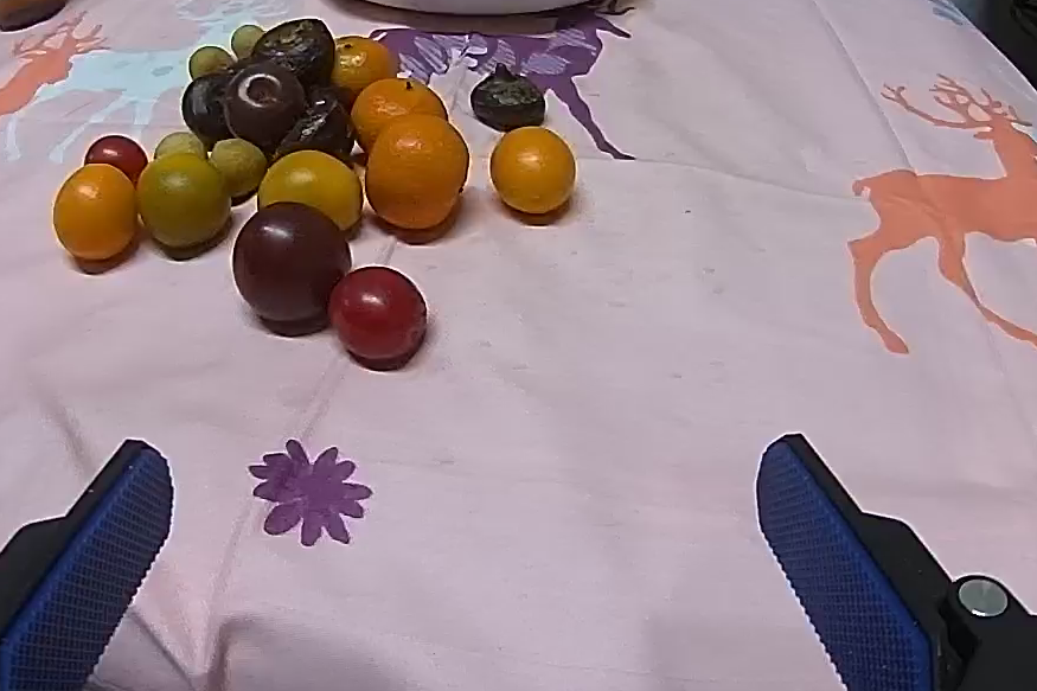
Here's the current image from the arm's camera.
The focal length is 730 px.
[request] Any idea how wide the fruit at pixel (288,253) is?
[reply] Roughly 37 mm.
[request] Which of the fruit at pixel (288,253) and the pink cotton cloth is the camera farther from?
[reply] The fruit.
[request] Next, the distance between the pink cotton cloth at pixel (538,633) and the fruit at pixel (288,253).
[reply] Roughly 141 mm.
